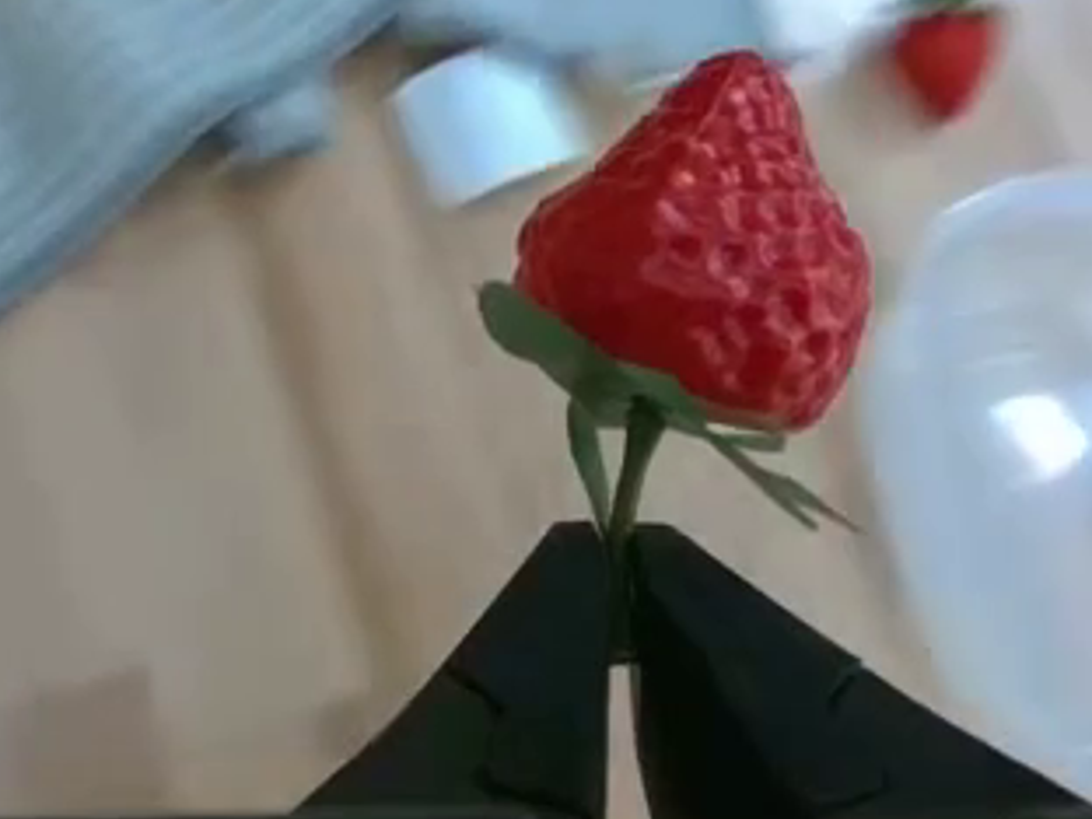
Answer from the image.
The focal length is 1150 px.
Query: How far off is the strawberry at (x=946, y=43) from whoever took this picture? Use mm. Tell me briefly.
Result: Close to 353 mm.
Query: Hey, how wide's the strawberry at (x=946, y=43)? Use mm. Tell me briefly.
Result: Something like 33 mm.
